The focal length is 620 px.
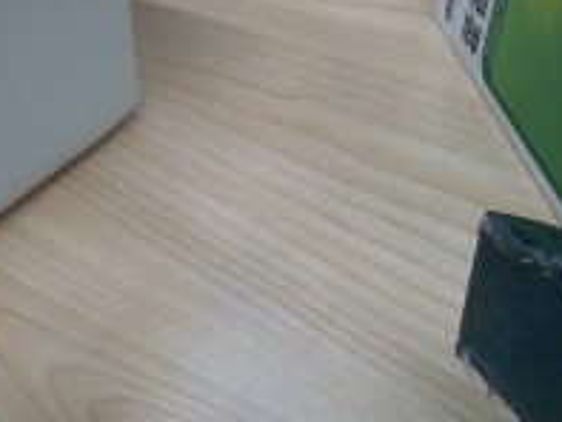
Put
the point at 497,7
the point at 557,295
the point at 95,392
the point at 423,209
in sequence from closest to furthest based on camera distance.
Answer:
the point at 557,295, the point at 95,392, the point at 423,209, the point at 497,7

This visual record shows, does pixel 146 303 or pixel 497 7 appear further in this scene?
pixel 497 7

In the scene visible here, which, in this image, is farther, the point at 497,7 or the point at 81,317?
the point at 497,7

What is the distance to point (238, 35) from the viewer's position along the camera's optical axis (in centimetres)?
26.2

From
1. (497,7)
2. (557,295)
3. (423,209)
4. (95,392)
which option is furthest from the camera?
(497,7)

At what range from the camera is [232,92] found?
0.230 m

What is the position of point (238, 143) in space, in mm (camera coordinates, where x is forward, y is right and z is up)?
(209, -15, 22)

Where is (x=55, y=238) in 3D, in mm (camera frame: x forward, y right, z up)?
(174, -66, -8)

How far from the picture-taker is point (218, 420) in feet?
0.450

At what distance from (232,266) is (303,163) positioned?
48 mm

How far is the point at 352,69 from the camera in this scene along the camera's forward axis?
242 mm

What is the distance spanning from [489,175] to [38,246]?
0.444 feet

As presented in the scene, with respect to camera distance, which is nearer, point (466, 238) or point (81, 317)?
point (81, 317)

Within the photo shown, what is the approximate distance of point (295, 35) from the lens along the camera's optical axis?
261 millimetres

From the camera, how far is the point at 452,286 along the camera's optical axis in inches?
6.65

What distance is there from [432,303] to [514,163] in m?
0.064

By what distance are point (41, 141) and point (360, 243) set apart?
0.321ft

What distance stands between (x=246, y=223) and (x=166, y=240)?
0.024 m

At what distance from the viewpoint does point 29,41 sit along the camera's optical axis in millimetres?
159

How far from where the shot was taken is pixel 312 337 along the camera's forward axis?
0.155 metres

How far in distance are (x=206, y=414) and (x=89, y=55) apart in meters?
0.111

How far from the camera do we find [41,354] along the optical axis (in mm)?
146

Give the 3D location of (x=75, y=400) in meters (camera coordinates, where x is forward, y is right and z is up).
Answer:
(0.138, -0.047, -0.044)
